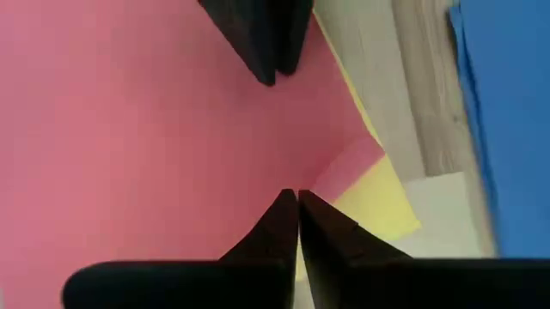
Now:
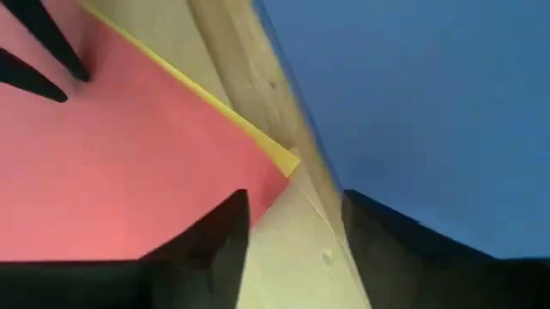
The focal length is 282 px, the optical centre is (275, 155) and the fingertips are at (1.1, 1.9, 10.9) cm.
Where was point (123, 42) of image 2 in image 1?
[327, 51]
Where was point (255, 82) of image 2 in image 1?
[440, 113]
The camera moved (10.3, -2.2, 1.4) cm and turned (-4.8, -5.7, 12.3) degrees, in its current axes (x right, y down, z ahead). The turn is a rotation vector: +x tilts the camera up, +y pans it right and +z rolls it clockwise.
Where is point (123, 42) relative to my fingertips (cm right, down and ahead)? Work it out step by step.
In image 1: (327, 51)
Lens distortion: small
With the camera's turn undone = (327, 51) rotated by (4.8, 5.7, -12.3) degrees = (331, 9)
Shift in x = 331 - 123 = 208 px
Pixels from centre = 331 - 275 = 56 px
Depth = (focal length · move right - pixels from centre · move ahead) / shift = (282 · 10.3 - 56 · 1.4) / 208 = (2904.6 - 78.4) / 208 = 2826.2 / 208 = 13.6 cm
Right of the camera = (x - centre x) · depth / focal length = (123 - 275) · 13.6 / 282 = -7.3 cm
Down from the camera = (y - centre y) · depth / focal length = (42 - 155) · 13.6 / 282 = -5.4 cm
From the fingertips = (right, down, depth) - fingertips = (-7.3, -5.4, 13.6) - (1.1, 1.9, 10.9) = (-8.4, -7.3, 2.7) cm
Between the fingers? no
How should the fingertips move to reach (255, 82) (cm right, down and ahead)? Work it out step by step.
In image 1: (440, 113)
Lens distortion: small
With the camera's turn undone = (440, 113) rotated by (4.8, 5.7, -12.3) degrees = (467, 44)
Shift in x = 467 - 255 = 212 px
Pixels from centre = 467 - 275 = 192 px
Depth = (focal length · move right - pixels from centre · move ahead) / shift = (282 · 10.3 - 192 · 1.4) / 212 = (2904.6 - 268.8) / 212 = 2635.8 / 212 = 12.4 cm
Right of the camera = (x - centre x) · depth / focal length = (255 - 275) · 12.4 / 282 = -0.9 cm
Down from the camera = (y - centre y) · depth / focal length = (82 - 155) · 12.4 / 282 = -3.2 cm
From the fingertips = (right, down, depth) - fingertips = (-0.9, -3.2, 12.4) - (1.1, 1.9, 10.9) = (-2.0, -5.1, 1.5) cm
Between the fingers? no
